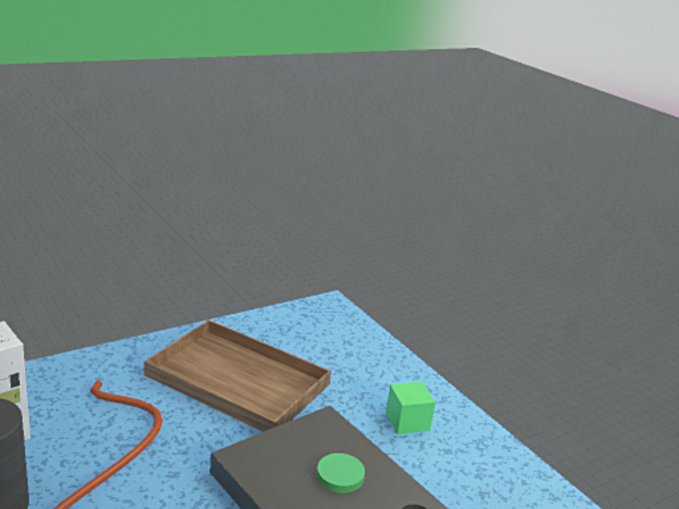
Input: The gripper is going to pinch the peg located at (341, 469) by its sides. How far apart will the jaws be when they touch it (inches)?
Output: 1.3 inches
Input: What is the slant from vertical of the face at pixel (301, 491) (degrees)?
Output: 90°
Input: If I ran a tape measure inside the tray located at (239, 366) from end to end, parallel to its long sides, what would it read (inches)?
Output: 5.2 inches
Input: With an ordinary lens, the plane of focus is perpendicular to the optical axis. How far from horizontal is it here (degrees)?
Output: 64°
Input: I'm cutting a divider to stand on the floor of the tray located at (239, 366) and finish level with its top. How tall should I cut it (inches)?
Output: 0.5 inches
